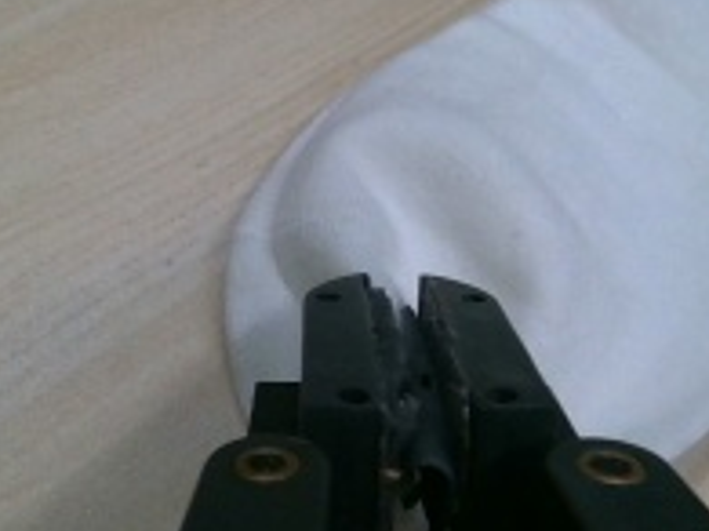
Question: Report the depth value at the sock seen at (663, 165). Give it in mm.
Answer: approx. 151 mm

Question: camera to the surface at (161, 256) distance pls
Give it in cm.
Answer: approx. 12.3 cm

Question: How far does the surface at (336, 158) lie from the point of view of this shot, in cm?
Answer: approx. 11.9 cm

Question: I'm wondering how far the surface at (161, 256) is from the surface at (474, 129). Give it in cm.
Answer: approx. 5.5 cm

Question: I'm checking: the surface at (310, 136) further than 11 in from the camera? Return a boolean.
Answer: false

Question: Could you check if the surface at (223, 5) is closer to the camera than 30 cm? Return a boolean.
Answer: true

